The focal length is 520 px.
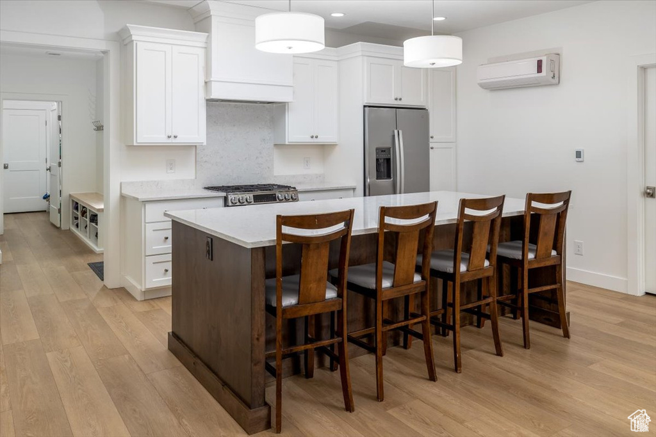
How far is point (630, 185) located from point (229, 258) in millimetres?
3701

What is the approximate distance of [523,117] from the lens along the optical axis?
17.6 ft

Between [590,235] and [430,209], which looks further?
[590,235]

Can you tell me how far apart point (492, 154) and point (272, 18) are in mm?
3655

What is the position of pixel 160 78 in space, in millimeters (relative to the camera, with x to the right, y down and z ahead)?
(-1443, -1209, 4523)

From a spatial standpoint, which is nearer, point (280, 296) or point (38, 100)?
point (280, 296)

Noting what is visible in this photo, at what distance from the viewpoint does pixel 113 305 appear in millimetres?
4336

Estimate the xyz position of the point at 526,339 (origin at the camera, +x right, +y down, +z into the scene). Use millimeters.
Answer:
(1260, 769, 3336)

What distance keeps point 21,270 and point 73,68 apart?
3.68 metres

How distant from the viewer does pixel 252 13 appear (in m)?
4.78

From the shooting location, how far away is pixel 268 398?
271 cm

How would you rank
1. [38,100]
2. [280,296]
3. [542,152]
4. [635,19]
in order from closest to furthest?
[280,296] → [635,19] → [542,152] → [38,100]

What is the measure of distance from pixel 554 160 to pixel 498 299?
2359mm

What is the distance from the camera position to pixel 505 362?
3135mm

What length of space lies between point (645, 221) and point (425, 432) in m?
3.32

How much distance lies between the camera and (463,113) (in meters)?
6.02

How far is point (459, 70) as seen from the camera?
6.04 m

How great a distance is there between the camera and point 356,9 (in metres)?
4.89

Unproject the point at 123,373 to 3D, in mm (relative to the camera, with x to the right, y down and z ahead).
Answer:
(-1165, 885, 2998)

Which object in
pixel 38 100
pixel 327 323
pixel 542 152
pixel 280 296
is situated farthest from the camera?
pixel 38 100

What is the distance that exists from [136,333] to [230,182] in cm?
205

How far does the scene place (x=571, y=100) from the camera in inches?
195
